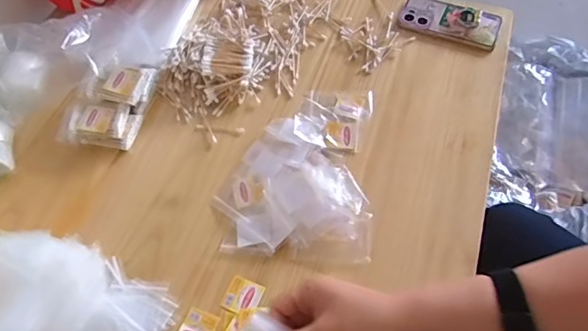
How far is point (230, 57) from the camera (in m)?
0.716
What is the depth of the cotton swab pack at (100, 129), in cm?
68.9
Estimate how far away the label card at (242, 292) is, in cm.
57.2
